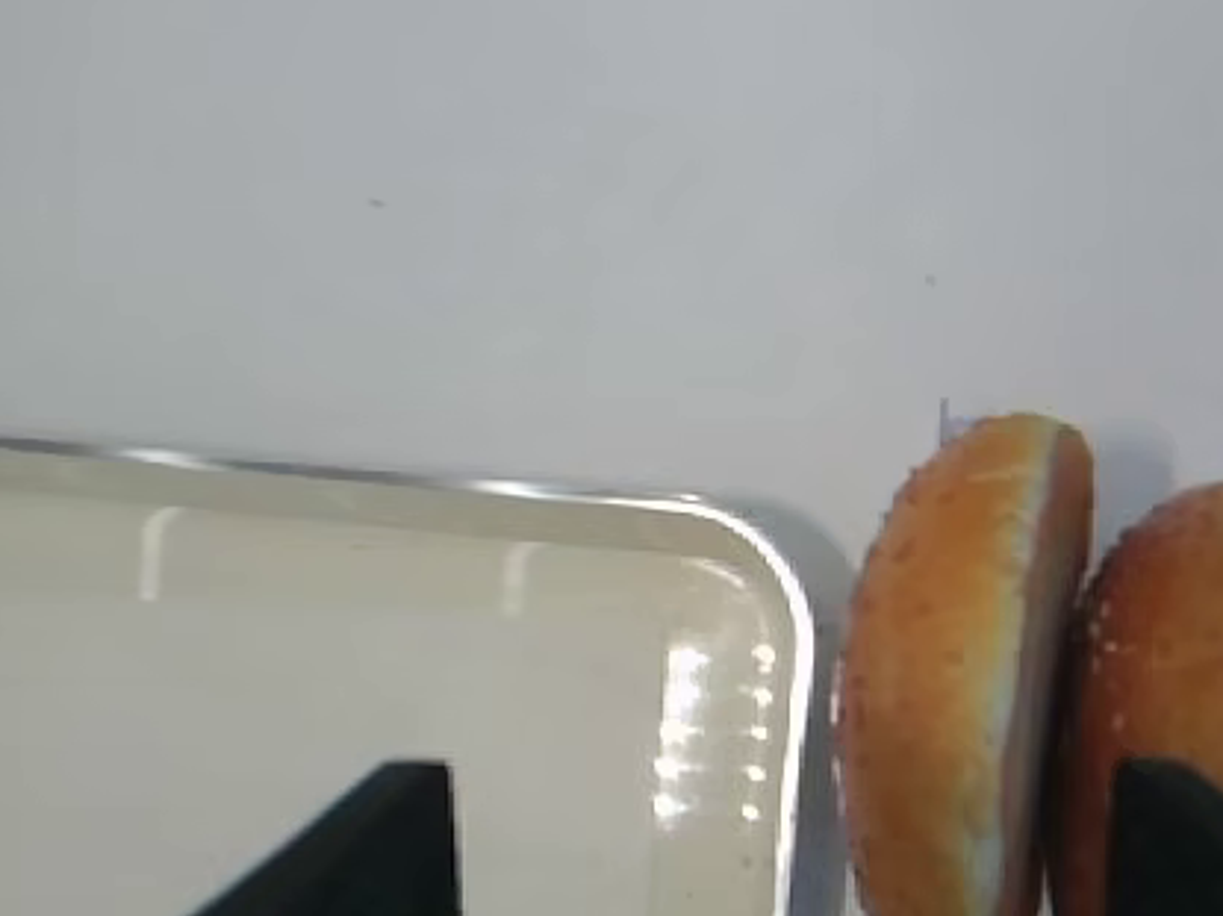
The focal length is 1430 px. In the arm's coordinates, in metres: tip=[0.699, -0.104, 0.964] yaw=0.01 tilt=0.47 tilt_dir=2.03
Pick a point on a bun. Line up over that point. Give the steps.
Bun: pixel (968, 587)
Spot straight below the gripper: (885, 773)
Gap right in the picture: about 0.011 m
Gap up in the picture: about 0.024 m
Picture right, in the arm's axes = (cos(yaw), sin(yaw)) = (cos(0.01), sin(0.01)) = (1.000, 0.010)
Picture up, in the arm's axes = (-sin(yaw), cos(yaw)) = (-0.010, 1.000)
Move = gap right * picture right + gap up * picture up = 0.011 * (1.000, 0.010) + 0.024 * (-0.010, 1.000) = (0.011, 0.024) m
Target = tip + move = (0.699, -0.104) + (0.011, 0.024) = (0.710, -0.080) m
Length of the move = sqrt(0.011^2 + 0.024^2) = 0.026 m
Lined up before moving (within 0.02 m)? 0.026 >= 0.02, so no
